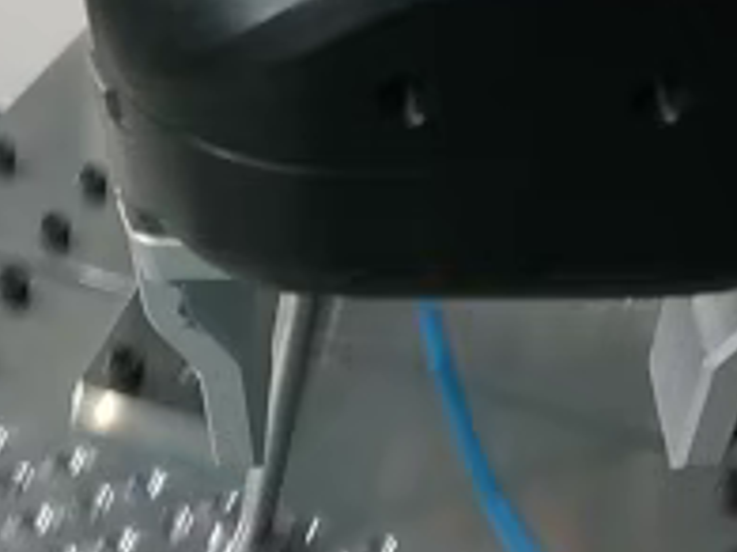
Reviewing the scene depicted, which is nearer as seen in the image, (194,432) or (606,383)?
(194,432)

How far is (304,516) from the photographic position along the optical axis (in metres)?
0.285

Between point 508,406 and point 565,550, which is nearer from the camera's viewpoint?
point 565,550

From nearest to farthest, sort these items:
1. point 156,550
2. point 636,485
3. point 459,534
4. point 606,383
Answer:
point 156,550 < point 459,534 < point 636,485 < point 606,383

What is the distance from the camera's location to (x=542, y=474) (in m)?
0.313

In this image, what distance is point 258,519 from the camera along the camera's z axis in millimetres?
263

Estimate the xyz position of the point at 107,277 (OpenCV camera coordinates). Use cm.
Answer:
(-7.8, 0.1, 34.5)

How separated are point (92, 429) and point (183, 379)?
28 millimetres

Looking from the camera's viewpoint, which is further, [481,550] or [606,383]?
[606,383]

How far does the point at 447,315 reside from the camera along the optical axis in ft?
1.188

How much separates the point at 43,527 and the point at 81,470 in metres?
0.020

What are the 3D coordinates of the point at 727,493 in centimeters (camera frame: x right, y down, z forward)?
(10.0, 6.1, 31.7)

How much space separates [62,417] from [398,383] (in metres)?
0.095

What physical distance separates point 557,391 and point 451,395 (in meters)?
0.034

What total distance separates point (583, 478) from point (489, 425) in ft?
0.100

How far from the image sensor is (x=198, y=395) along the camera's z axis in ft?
1.005

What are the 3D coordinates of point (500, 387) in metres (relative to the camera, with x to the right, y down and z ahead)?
(0.039, 0.033, 0.339)

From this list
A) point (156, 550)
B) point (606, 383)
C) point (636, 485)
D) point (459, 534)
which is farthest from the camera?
point (606, 383)

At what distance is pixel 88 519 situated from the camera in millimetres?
272

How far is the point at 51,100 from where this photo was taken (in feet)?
1.374

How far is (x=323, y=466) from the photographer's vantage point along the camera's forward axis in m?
0.300

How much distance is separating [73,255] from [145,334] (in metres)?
0.045

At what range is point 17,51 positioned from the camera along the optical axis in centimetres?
171.5
